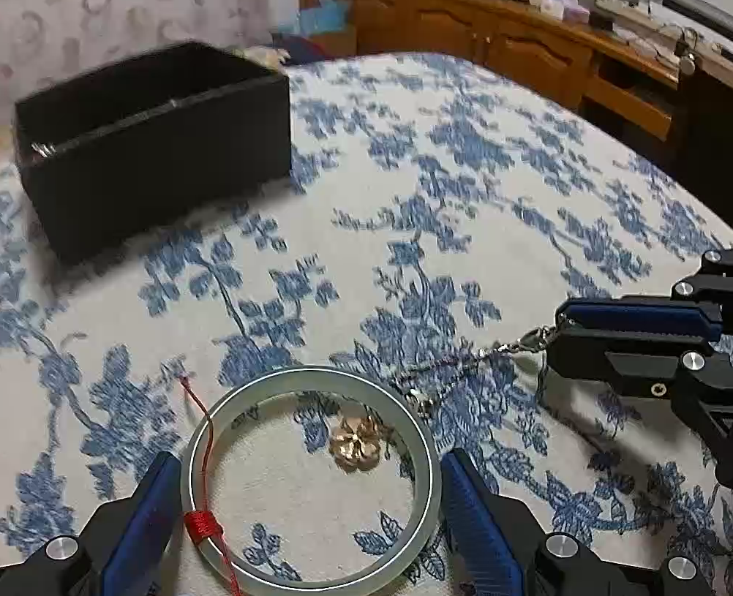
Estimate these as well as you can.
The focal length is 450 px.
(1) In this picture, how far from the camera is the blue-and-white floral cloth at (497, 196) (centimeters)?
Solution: About 23.4 cm.
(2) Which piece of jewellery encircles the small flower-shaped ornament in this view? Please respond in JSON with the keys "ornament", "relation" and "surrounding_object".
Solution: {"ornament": "flower-shaped ornament", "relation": "inside the ring of", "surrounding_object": "bangle"}
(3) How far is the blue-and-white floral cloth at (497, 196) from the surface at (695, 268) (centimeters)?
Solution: Around 13.2 cm.
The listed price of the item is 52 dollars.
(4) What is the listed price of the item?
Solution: 52 dollars
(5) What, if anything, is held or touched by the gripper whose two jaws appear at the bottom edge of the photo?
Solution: The gripper is holding a pale, translucent bangle between its two jaws.
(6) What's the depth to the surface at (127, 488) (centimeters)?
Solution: Roughly 11.1 cm from the viewpoint.
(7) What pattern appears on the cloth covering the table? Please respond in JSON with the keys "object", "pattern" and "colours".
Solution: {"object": "tablecloth", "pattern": "flowers and leafy branches", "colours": ["blue", "white"]}
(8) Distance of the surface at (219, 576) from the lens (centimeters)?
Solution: 9.8 cm from the camera.
